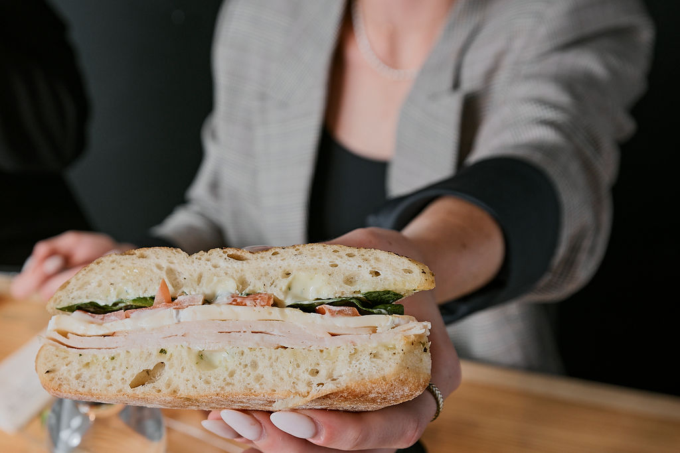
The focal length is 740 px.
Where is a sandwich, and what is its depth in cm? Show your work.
Pixel: (239, 331)
Edges: (46, 333), (427, 325)
Size in the image = √((427 - 46)² + (333 - 325)²) = 381 px
Real size ≈ 14.5 cm
Distance = focal length · real size / size in the image = 740 · 14.5 / 381 = 28.2 cm
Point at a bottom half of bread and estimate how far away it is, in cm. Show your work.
Pixel: (239, 375)
Edges: (40, 375), (427, 375)
Size in the image = 427 - 40 = 387 px
Real size ≈ 14.4 cm
Distance = focal length · real size / size in the image = 740 · 14.4 / 387 = 27.5 cm
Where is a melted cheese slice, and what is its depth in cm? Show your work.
Pixel: (222, 315)
Edges: (50, 320), (412, 318)
Size in the image = √((412 - 50)² + (320 - 318)²) = 362 px
Real size ≈ 13.8 cm
Distance = focal length · real size / size in the image = 740 · 13.8 / 362 = 28.2 cm
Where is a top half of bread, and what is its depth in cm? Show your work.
Pixel: (246, 274)
Edges: (58, 290), (430, 271)
Size in the image = √((430 - 58)² + (290 - 271)²) = 372 px
Real size ≈ 14.5 cm
Distance = focal length · real size / size in the image = 740 · 14.5 / 372 = 28.8 cm
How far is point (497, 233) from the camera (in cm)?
37.8
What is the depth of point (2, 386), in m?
0.431
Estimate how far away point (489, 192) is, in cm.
38.0
